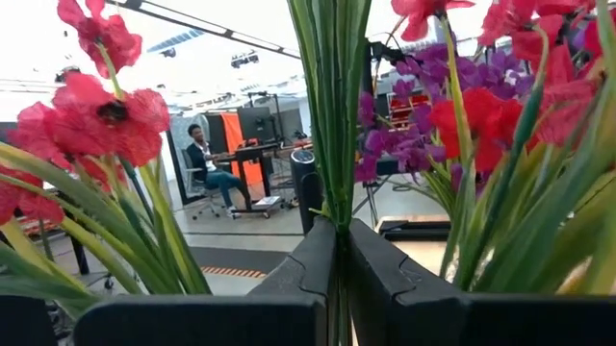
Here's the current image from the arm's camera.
distance camera the spot at x=289, y=55
Answer in feet. Digits only. 15.0
How much is the distance from the spot at x=250, y=244 to the spot at x=289, y=55 in feet? Digits only. 9.3
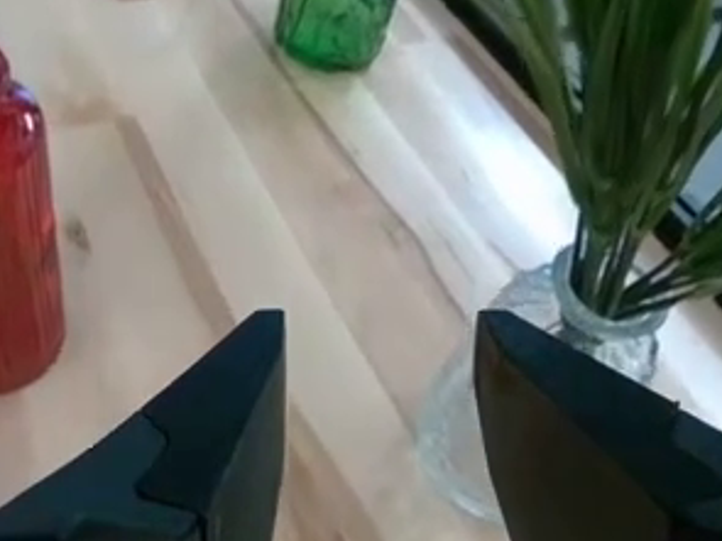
distance camera the spot at x=554, y=79
Answer in feet. Digits only. 0.6
How much is the distance from the spot at x=67, y=50 to the spot at x=451, y=18 in feet? Digits only. 0.8
